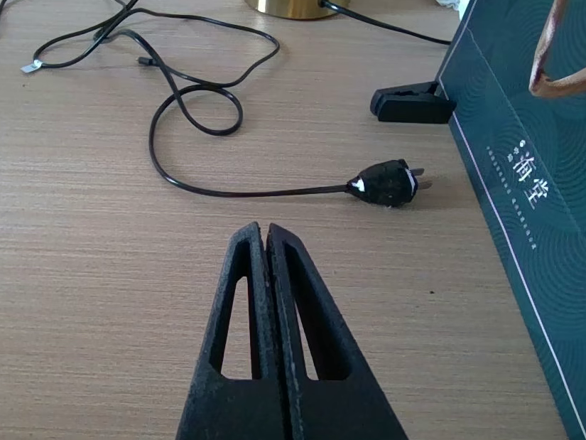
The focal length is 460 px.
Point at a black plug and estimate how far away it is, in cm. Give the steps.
Pixel: (386, 184)
Endpoints: (376, 164), (397, 206)
Span in pixels = √((397 - 376)² + (206 - 164)²) = 47 px
Actual span ≈ 3.5 cm
Distance from the camera = focal length · actual span / span in pixels = 460 · 3.5 / 47 = 34.3 cm
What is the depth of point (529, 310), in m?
0.288
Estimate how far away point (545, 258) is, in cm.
27.5
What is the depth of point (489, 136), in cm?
34.5
